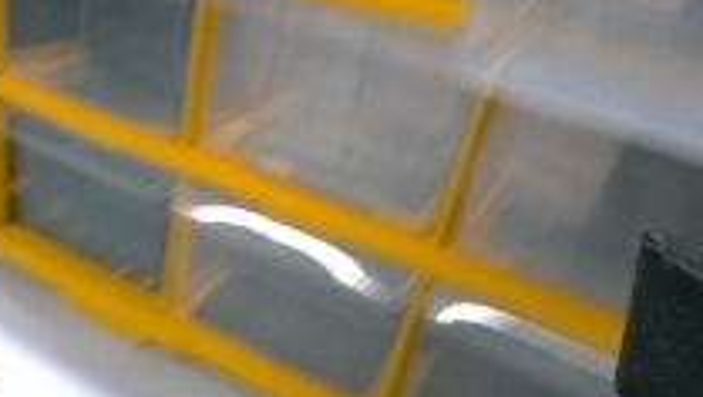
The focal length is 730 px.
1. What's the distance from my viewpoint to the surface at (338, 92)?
The camera is 29.6 centimeters from the surface at (338, 92).
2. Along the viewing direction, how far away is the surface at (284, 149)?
31.7 centimeters.
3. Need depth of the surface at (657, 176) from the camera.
26.1 centimeters, roughly.
